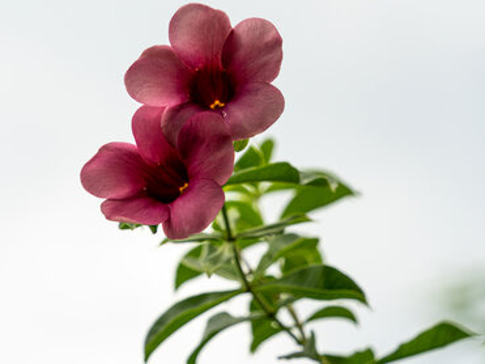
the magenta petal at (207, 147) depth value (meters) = 0.454
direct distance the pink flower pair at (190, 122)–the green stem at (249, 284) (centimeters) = 11.7
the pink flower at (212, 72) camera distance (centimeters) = 48.9
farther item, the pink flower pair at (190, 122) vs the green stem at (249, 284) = green stem
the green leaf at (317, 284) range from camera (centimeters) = 52.3
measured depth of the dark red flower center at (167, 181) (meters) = 0.484
